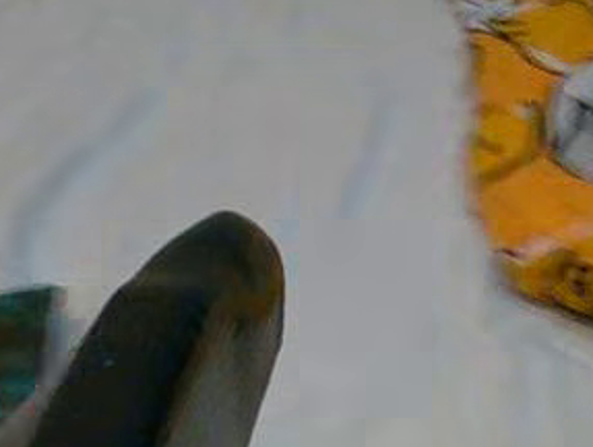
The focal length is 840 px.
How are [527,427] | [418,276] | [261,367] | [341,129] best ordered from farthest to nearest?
[341,129] > [418,276] > [527,427] > [261,367]

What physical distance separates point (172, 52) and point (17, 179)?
22.5cm

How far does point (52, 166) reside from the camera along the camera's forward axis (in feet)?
1.90

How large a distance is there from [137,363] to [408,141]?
0.51m

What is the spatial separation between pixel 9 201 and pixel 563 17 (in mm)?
480

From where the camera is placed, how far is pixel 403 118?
0.60 metres

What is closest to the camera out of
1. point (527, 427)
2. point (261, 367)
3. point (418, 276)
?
point (261, 367)

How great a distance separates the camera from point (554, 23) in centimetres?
70.6

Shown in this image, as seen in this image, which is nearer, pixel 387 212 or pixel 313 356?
pixel 313 356

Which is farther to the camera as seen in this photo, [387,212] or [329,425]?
[387,212]

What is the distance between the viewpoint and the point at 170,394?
68 millimetres

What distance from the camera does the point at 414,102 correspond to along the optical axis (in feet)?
2.03

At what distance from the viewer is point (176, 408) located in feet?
0.22

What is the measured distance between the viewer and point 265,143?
580mm

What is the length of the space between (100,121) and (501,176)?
30.1 cm

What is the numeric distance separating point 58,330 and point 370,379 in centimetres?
15.6

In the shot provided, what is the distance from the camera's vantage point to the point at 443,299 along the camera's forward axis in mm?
413

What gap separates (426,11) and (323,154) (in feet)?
0.97

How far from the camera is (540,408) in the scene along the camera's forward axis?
1.124ft

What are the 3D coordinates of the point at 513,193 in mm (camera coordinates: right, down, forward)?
(126, -16, 475)

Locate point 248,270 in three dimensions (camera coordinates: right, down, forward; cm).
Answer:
(-0.5, 0.5, 9.4)

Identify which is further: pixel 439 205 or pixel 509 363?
pixel 439 205

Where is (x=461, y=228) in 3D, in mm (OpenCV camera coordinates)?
(94, 4, 468)
